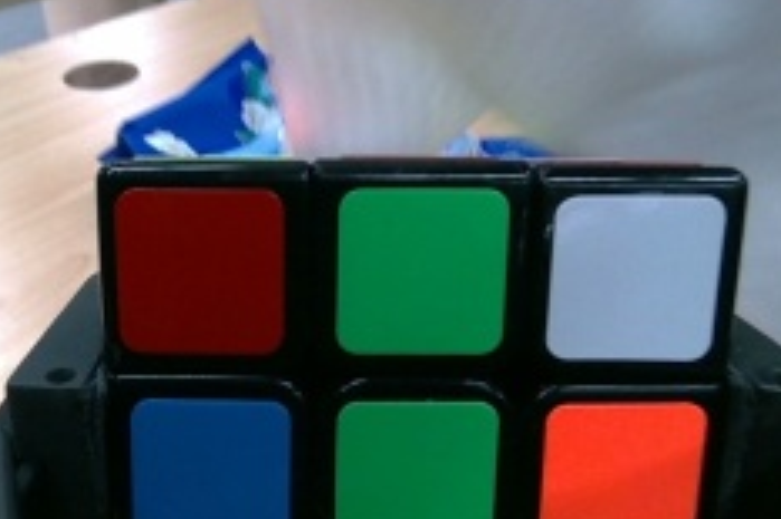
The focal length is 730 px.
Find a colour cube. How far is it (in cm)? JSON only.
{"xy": [417, 450], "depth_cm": 7.3}
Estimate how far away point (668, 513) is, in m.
0.074
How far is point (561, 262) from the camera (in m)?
0.070
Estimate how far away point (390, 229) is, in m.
0.070
